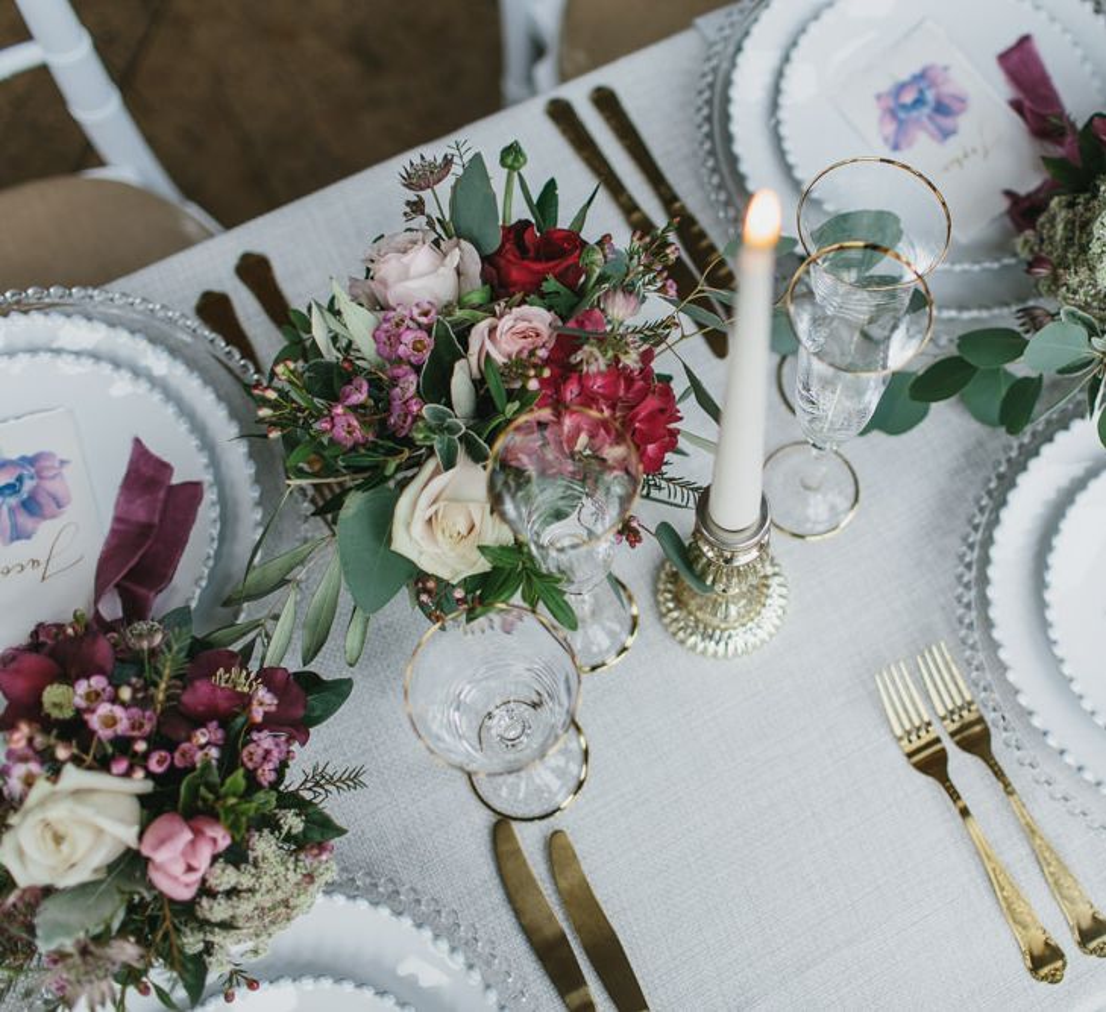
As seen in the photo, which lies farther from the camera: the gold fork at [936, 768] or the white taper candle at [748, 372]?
The gold fork.
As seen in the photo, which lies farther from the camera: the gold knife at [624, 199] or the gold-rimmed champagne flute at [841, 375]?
The gold knife.
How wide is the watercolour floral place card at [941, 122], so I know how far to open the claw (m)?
About 0.07m.
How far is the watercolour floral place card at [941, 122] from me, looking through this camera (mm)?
About 964mm.
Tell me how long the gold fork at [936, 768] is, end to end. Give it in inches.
About 8in.
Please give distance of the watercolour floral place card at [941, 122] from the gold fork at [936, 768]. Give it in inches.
About 16in.
